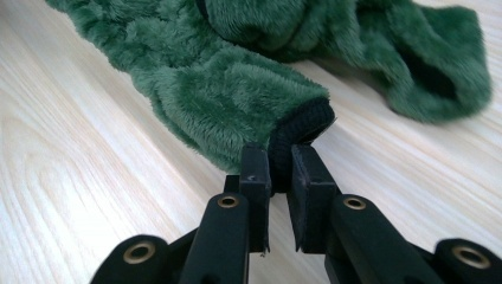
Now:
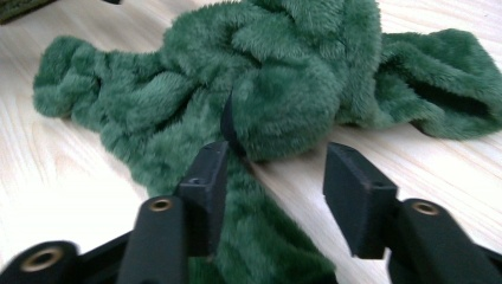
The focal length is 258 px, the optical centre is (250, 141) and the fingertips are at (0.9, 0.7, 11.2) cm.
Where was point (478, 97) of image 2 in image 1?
[442, 67]
